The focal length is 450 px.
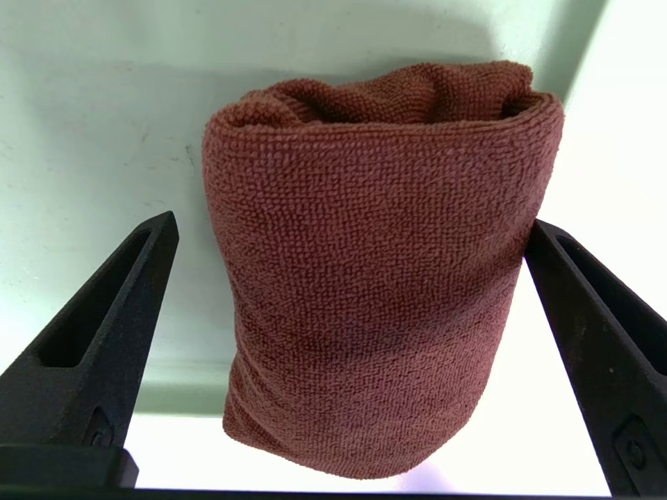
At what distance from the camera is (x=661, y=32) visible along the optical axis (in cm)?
14.0

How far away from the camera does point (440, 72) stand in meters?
0.113

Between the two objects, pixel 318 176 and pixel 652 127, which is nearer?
pixel 318 176

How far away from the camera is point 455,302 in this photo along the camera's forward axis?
0.108m

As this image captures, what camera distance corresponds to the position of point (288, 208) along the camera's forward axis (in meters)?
0.084

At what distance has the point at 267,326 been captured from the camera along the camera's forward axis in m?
0.105

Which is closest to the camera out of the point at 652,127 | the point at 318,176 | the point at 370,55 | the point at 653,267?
the point at 318,176

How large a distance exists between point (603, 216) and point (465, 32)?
0.298 feet

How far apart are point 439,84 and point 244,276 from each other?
0.066 meters

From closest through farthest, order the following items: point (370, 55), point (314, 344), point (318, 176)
point (318, 176) < point (314, 344) < point (370, 55)

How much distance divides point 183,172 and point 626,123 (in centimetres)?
14.7

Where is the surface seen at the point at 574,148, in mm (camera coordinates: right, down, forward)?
(81, -35, 157)

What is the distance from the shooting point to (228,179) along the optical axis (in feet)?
0.269

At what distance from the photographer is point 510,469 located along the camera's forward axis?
0.259 metres

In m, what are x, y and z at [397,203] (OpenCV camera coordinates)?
(0.012, -0.009, 0.089)

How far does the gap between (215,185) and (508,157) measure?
0.058m

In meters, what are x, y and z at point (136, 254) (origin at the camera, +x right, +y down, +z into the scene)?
(-0.045, 0.001, 0.101)

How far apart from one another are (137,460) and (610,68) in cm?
25.9

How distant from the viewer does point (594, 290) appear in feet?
0.299

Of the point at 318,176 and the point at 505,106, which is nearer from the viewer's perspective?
the point at 318,176

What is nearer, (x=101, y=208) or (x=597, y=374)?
(x=597, y=374)

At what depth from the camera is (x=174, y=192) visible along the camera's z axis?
0.147m

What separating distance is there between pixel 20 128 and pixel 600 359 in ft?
0.527
